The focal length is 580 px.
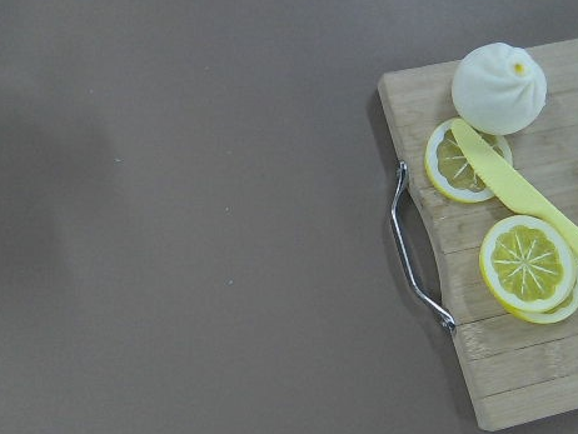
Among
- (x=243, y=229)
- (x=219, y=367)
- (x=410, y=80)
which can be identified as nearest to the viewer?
(x=219, y=367)

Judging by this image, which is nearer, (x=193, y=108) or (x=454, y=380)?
(x=454, y=380)

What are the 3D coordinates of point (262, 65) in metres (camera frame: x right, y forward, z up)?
(-0.019, 0.409, 0.104)

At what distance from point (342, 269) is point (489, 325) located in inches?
3.81

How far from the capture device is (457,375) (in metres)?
0.362

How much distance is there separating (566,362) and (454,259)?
3.60 inches

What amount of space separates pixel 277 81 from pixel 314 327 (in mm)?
170

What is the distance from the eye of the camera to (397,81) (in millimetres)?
398

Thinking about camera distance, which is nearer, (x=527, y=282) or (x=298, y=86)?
(x=527, y=282)

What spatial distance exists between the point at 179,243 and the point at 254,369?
92mm

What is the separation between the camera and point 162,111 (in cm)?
39.2

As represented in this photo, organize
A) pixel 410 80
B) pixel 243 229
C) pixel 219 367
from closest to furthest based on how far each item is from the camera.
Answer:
1. pixel 219 367
2. pixel 243 229
3. pixel 410 80

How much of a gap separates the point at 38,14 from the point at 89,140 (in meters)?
0.101

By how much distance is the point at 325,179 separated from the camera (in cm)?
39.0

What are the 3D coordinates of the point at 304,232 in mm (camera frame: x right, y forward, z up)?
(10, 378, -10)

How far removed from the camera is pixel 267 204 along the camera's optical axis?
1.251ft

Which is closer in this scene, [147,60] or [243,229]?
[243,229]

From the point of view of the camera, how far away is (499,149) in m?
0.387

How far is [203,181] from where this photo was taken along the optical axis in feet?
1.251

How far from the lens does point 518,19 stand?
0.439 metres

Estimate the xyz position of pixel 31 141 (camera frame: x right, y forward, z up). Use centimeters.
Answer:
(-16.7, 37.8, 4.9)

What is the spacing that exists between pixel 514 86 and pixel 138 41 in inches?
9.76

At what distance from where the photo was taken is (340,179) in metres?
0.391
